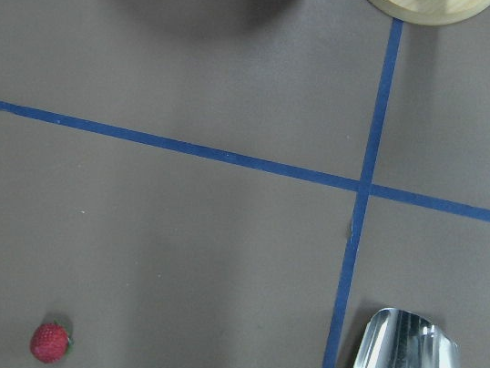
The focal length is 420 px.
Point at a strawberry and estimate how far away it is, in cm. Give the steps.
Position in the image: (51, 342)
Edge pixels: (35, 332), (66, 352)
Size in the image = √((66 - 35)² + (352 - 332)²) = 37 px
Physical size ≈ 3.2 cm
Depth = focal length · physical size / size in the image = 420 · 3.2 / 37 = 36.3 cm
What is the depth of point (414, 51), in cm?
38.1
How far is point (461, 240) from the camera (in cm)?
35.7
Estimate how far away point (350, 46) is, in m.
0.386
